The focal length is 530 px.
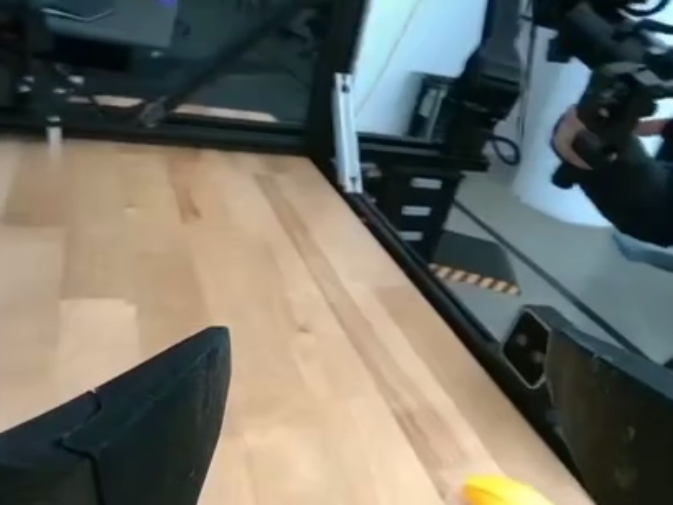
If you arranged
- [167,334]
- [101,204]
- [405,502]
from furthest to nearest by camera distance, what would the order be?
[101,204] → [167,334] → [405,502]

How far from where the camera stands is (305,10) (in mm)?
609

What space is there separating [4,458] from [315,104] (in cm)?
64.2

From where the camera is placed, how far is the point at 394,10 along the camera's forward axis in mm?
2857

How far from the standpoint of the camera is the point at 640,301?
2478 millimetres

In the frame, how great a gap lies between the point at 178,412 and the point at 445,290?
15.92 inches

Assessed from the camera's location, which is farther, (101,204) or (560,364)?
(101,204)

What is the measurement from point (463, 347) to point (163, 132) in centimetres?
41.9

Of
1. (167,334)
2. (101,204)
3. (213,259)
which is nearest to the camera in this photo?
(167,334)

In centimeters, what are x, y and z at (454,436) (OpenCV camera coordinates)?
(7.2, 11.2, 32.1)

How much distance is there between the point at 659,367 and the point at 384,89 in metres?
3.268

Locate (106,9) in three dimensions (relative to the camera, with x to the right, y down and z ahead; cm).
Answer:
(-39.0, -41.2, 89.4)

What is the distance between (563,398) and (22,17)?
59.3 centimetres

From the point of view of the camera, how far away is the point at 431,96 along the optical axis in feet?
10.677

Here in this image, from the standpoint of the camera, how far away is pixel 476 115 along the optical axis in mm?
756

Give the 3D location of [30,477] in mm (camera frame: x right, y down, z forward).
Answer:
(-28, 21, 48)

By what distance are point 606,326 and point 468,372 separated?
2101 millimetres

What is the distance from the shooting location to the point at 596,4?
52.6 centimetres

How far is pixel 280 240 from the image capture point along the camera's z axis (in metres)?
0.485

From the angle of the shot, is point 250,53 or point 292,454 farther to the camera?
point 250,53

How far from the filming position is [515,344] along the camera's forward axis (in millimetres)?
369

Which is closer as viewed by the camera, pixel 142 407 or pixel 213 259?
pixel 142 407

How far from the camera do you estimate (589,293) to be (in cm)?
241.7
